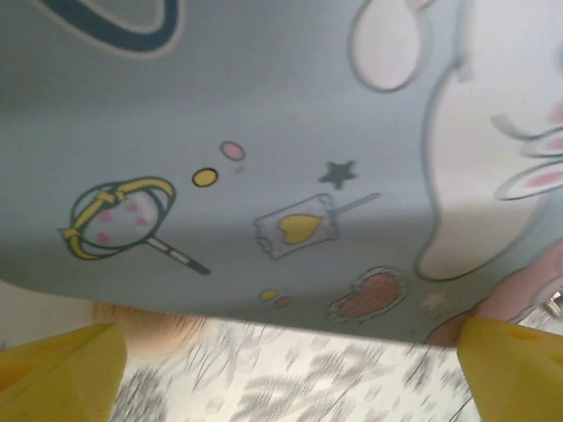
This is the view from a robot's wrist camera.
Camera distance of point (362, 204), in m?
Point (362, 204) has a depth from the camera of 0.079 meters.

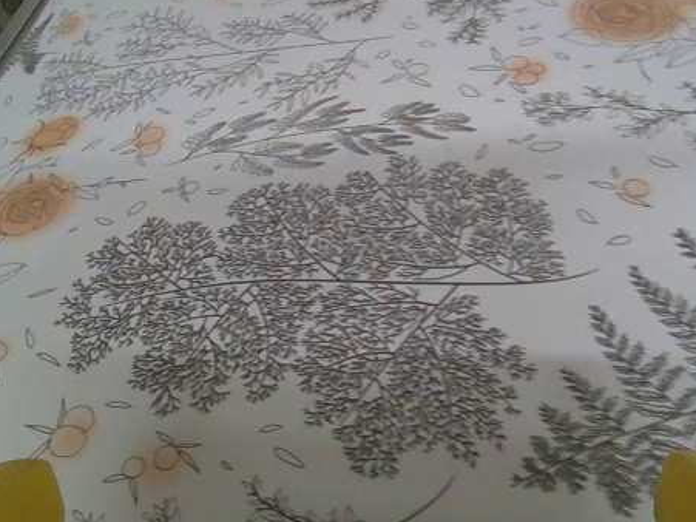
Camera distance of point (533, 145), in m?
Point (533, 145) has a depth from the camera of 0.203 meters.

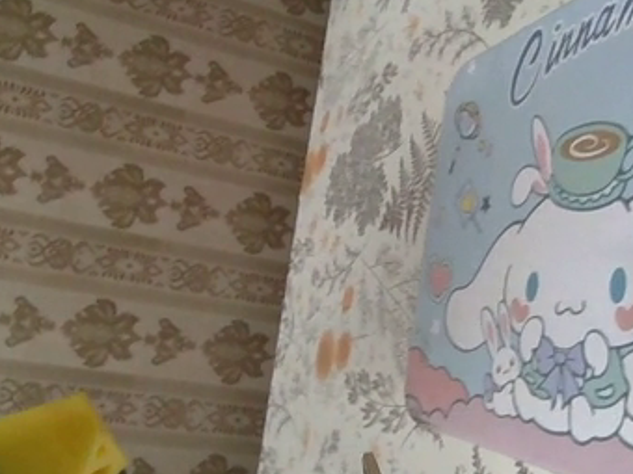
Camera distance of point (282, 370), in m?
Point (282, 370) has a depth from the camera of 0.674 meters.

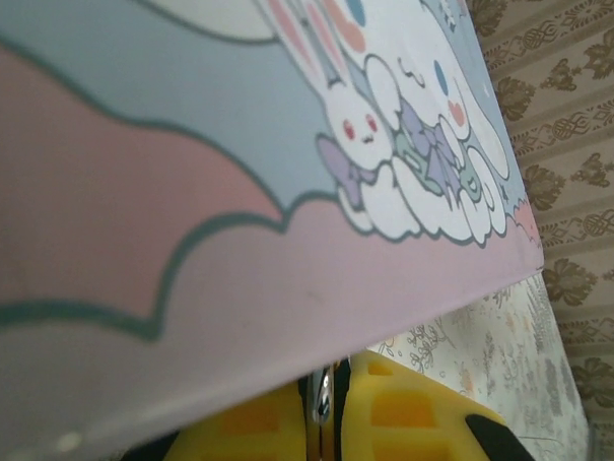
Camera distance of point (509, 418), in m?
Point (509, 418) has a depth from the camera of 0.286 meters.

